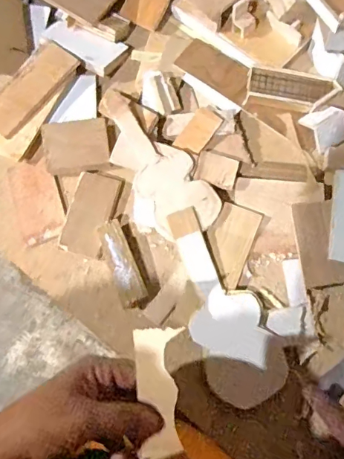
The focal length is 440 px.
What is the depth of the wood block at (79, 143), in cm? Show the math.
Opposite edges: (41, 147), (110, 147)
Physical size ≈ 7.9 cm
Size in the image = 110 − 41 = 69 px
Distance = focal length × physical size / size in the image = 440 × 7.9 / 69 = 50.4 cm
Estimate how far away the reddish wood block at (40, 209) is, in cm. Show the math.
Opposite edges: (22, 161), (45, 242)
Physical size ≈ 9.6 cm
Size in the image = √((45 − 22)² + (242 − 161)²) = 84 px
Distance = focal length × physical size / size in the image = 440 × 9.6 / 84 = 50.3 cm
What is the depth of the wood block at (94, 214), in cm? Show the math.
Opposite edges: (103, 174), (76, 254)
Physical size ≈ 9.3 cm
Size in the image = √((103 − 76)² + (254 − 174)²) = 84 px
Distance = focal length × physical size / size in the image = 440 × 9.3 / 84 = 48.7 cm
